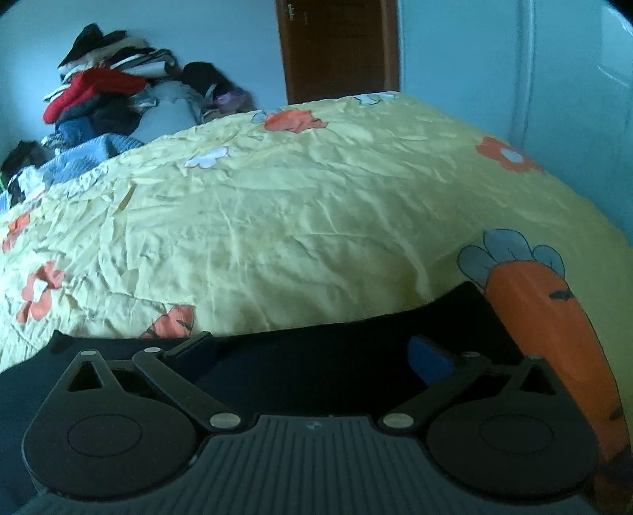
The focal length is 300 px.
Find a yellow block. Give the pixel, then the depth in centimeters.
I can't see the yellow block here.

More than 30 centimeters between the camera and the yellow bed at pixel column 301, row 222?
No

Give a pixel on a printed carrot, and its distance along the optical axis in centimeters.
column 554, row 329, 13.8 centimeters

Do you think pixel column 516, row 439 or pixel column 446, row 185 is closer to the camera?
Pixel column 516, row 439

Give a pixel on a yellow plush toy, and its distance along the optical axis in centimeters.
There isn't a yellow plush toy in this view.

